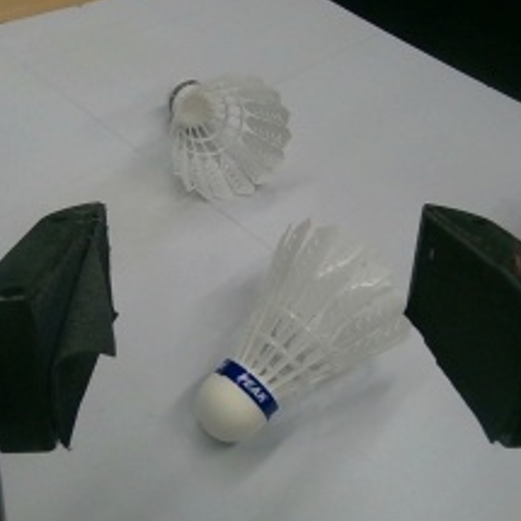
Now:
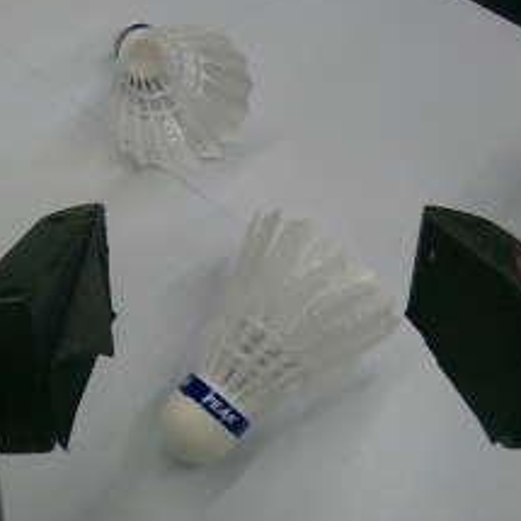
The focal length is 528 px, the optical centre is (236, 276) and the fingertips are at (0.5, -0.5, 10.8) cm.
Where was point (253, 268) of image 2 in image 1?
[285, 268]
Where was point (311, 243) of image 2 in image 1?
[337, 245]
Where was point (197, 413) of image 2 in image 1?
[232, 391]
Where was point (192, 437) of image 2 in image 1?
[227, 415]
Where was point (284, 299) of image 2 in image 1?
[313, 292]
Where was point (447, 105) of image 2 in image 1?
[458, 162]
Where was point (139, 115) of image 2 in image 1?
[186, 152]
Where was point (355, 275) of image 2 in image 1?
[374, 272]
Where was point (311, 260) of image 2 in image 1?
[337, 259]
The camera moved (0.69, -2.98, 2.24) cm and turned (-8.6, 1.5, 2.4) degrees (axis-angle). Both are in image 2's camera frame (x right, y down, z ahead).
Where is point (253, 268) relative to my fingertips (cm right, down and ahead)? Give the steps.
In image 1: (285, 268)
Lens distortion: small
Without the rotation = (285, 268) rotated by (8.6, -1.5, -2.4) degrees = (270, 186)
Disparity in y = 186 − 268 = -82 px
Pixels from centre = 186 − 276 = -90 px
Depth = (focal length × move down − pixels from centre × move ahead) ÷ disparity = (528 × (-2.98) − (-90) × 2.24) ÷ (-82) = (-1573.44 − (-201.6)) ÷ (-82) = -1371.84 ÷ (-82) = 16.7 cm
Right of the camera = (x − centre x) × depth ÷ focal length = (253 − 236) × 16.7 ÷ 528 = 0.5 cm
Down from the camera = (y − centre y) × depth ÷ focal length = (268 − 276) × 16.7 ÷ 528 = -0.3 cm
Offset = (right, down, depth) − fingertips = (0.5, -0.3, 16.7) − (0.5, -0.5, 10.8) = (0.0, 0.2, 5.9) cm
If I closed now, would that point be between the fingertips? no
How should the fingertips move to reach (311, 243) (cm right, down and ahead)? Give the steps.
In image 1: (337, 245)
Lens distortion: small
Without the rotation = (337, 245) rotated by (8.6, -1.5, -2.4) degrees = (322, 160)
Disparity in y = 160 − 243 = -83 px
Pixels from centre = 160 − 276 = -116 px
Depth = (focal length × move down − pixels from centre × move ahead) ÷ disparity = (528 × (-2.98) − (-116) × 2.24) ÷ (-83) = (-1573.44 − (-259.84)) ÷ (-83) = -1313.6 ÷ (-83) = 15.8 cm
Right of the camera = (x − centre x) × depth ÷ focal length = (311 − 236) × 15.8 ÷ 528 = 2.2 cm
Down from the camera = (y − centre y) × depth ÷ focal length = (243 − 276) × 15.8 ÷ 528 = -1.0 cm
Offset = (right, down, depth) − fingertips = (2.2, -1.0, 15.8) − (0.5, -0.5, 10.8) = (1.7, -0.5, 5.0) cm
If I closed now, would that point be between the fingertips? no
